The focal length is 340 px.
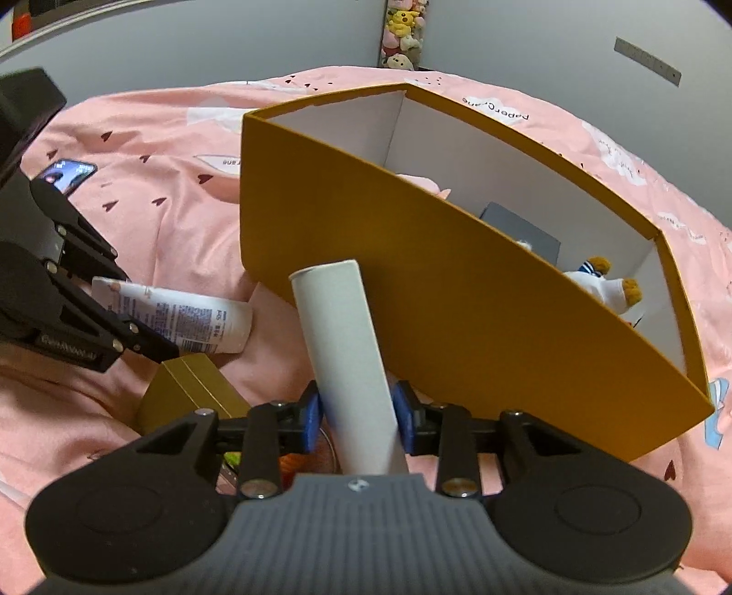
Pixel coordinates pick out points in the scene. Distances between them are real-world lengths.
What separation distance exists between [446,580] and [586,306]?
121 millimetres

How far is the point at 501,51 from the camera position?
4.996 feet

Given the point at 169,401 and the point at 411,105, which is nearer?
the point at 169,401

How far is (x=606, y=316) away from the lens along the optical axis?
4.47 inches

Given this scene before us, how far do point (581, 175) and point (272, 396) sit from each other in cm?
32.1

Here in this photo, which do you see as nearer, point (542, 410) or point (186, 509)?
point (186, 509)

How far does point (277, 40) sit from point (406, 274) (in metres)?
1.791

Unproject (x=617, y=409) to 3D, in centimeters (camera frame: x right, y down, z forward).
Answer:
(13.1, 5.2, 13.2)

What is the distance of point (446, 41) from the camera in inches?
66.20

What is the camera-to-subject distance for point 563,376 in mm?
142

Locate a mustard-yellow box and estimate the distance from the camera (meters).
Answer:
[481,293], 0.144 meters

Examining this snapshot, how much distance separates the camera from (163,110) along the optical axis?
1.047 feet

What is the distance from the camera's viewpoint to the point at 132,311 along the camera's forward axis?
0.596 feet

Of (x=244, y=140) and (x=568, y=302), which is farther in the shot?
(x=244, y=140)

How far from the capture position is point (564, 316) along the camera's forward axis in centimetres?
12.6

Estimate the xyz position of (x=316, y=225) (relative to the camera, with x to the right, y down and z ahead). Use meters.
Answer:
(-0.023, -0.043, 0.175)

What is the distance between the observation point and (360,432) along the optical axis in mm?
116

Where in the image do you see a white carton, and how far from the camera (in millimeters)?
(348, 366), 116 millimeters

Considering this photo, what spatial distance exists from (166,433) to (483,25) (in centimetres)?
239.6
